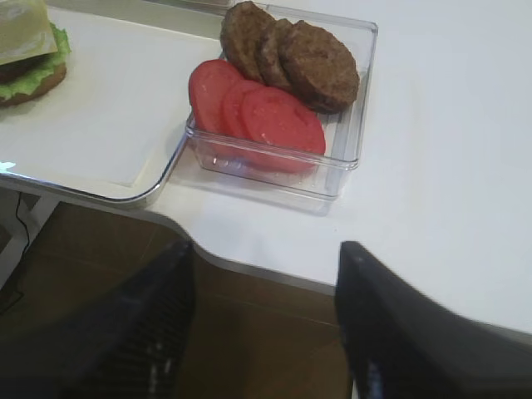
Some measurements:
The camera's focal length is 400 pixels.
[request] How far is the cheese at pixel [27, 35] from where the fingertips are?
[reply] Approximately 340 millimeters.
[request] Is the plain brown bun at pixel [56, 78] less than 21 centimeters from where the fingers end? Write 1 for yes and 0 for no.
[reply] 0
